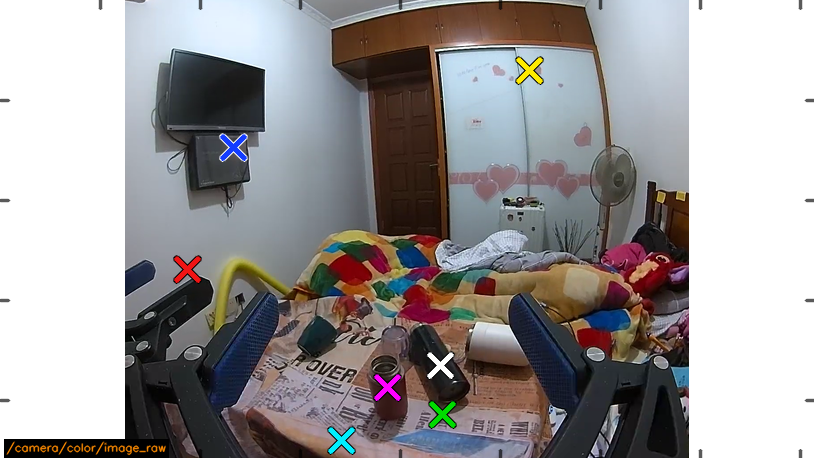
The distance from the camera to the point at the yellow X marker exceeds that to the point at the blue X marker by 0.634 m.
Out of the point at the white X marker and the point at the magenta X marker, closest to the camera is the point at the magenta X marker.
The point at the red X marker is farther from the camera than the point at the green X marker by 0.681 m.
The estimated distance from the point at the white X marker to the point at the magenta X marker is 0.132 m.
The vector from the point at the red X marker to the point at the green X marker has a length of 1.393 m.
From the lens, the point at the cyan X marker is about 0.358 m away.
